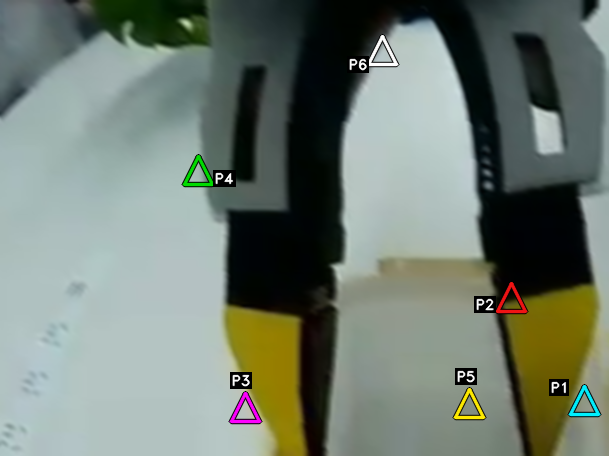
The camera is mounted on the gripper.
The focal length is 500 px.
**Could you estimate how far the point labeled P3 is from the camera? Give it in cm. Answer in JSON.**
{"estimate_cm": 24.9}

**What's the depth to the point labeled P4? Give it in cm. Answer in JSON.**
{"estimate_cm": 44.1}

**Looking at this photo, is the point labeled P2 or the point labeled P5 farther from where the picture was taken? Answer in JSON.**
{"estimate": "point labeled P5"}

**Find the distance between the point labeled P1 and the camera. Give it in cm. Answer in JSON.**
{"estimate_cm": 19.3}

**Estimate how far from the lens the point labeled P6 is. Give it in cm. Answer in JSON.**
{"estimate_cm": 54.7}

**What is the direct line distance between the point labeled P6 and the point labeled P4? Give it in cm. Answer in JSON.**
{"estimate_cm": 25.9}

